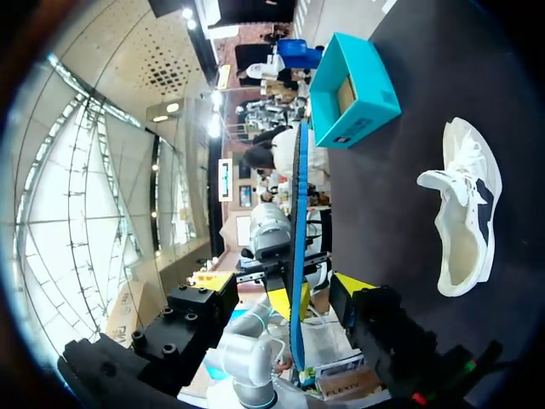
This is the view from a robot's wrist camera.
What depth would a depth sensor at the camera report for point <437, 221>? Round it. Approximately 0.2 meters
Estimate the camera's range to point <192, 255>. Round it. Approximately 6.1 meters
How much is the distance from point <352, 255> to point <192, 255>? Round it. Approximately 6.8 meters
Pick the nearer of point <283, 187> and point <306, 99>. Point <283, 187>
